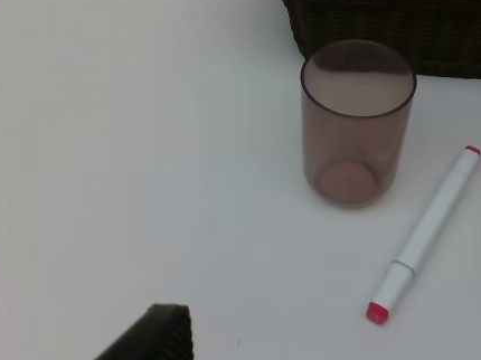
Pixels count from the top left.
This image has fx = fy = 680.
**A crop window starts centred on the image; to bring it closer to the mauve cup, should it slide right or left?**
Right

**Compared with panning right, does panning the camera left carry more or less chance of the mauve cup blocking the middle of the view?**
Less

